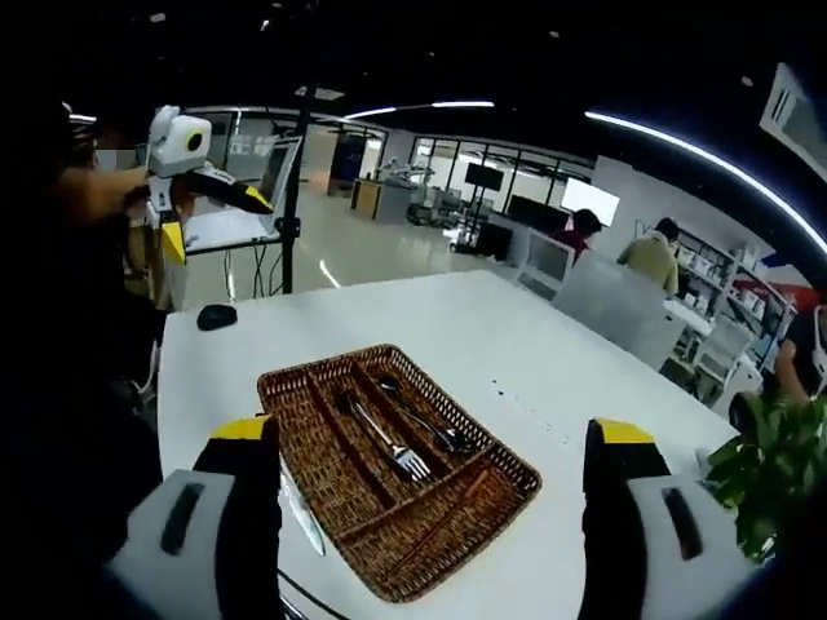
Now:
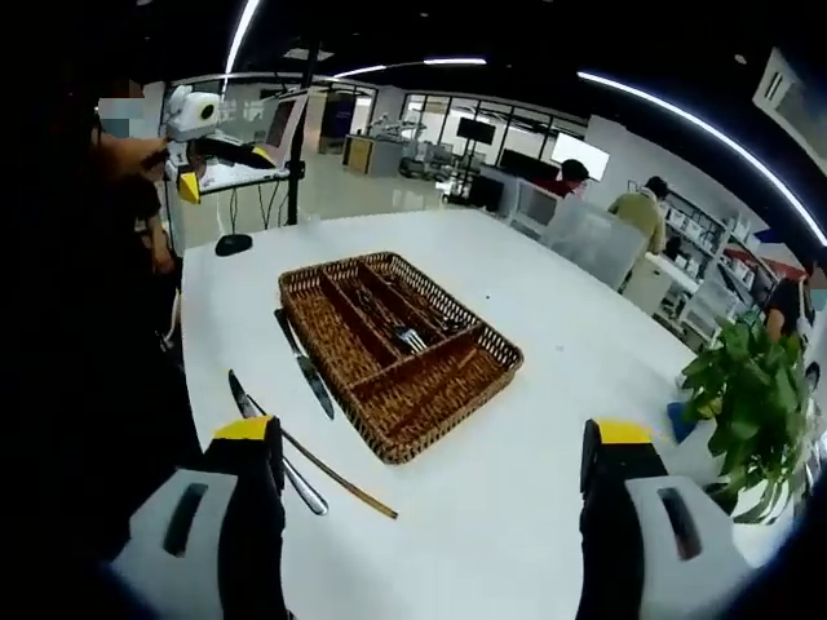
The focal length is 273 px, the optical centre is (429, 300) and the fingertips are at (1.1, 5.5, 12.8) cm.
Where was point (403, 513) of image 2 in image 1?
out of view
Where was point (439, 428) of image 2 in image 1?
[446, 566]
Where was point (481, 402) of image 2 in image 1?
[494, 536]
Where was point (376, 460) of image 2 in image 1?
[374, 598]
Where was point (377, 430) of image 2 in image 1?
[374, 574]
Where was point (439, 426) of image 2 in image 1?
[446, 565]
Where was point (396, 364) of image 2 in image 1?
[393, 509]
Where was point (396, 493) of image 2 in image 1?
out of view
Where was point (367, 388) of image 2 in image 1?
[361, 532]
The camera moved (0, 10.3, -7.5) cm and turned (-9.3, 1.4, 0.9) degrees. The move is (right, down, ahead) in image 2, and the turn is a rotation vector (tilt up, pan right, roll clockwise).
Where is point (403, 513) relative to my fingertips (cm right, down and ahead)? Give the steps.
Same point in image 1: out of view, so can't triangulate
Depth ≈ 21.9 cm
Right of the camera ≈ -2.7 cm
Down from the camera ≈ 22.1 cm
From the fingertips = (right, down, depth) - fingertips = (-2.7, 22.1, 21.9) - (1.1, 5.5, 12.8) = (-3.8, 16.6, 9.1) cm
Between the fingers? no
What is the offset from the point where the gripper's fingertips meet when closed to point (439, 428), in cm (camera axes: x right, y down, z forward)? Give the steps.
Same point in image 1: (446, 566)
Lens distortion: too large to triangulate
Depth ≈ 26.7 cm
Right of the camera ≈ 1.1 cm
Down from the camera ≈ 13.5 cm
From the fingertips = (right, down, depth) - fingertips = (1.1, 13.5, 26.7) - (1.1, 5.5, 12.8) = (0.0, 8.0, 13.9) cm
Between the fingers? no
